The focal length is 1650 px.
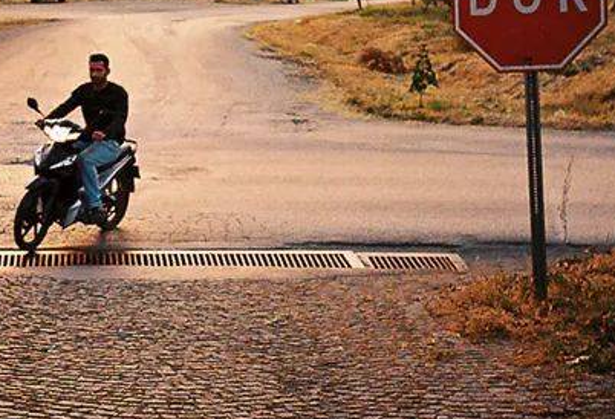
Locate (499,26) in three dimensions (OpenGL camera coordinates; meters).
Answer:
(1.17, 1.12, -10.20)

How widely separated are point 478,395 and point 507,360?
34.0 inches

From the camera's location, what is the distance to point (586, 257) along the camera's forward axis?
1261cm

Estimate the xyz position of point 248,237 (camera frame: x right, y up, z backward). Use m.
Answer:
(-0.51, -0.24, -14.31)

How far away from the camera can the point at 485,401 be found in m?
8.46

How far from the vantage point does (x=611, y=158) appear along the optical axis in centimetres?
2017

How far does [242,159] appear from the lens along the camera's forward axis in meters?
20.1

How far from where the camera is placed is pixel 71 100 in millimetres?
14454

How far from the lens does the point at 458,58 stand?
1481 inches

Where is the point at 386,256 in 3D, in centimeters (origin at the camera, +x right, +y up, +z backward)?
(64, -38, -1356)

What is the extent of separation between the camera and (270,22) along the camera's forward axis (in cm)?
6023

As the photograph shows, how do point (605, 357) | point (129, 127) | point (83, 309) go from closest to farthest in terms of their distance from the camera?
1. point (605, 357)
2. point (83, 309)
3. point (129, 127)

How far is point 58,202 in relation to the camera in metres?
13.7

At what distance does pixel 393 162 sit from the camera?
19.7 meters

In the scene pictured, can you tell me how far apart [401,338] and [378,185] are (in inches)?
300

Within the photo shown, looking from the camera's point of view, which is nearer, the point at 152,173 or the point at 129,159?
the point at 129,159

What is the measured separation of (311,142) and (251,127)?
3.86 m

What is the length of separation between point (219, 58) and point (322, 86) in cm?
778

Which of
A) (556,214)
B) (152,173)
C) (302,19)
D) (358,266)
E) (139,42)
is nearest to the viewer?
(358,266)

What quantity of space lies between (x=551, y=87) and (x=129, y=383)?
23.4 metres

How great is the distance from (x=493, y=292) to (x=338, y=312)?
102cm

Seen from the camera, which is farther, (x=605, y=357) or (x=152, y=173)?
(x=152, y=173)

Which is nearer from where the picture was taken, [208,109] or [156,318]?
[156,318]
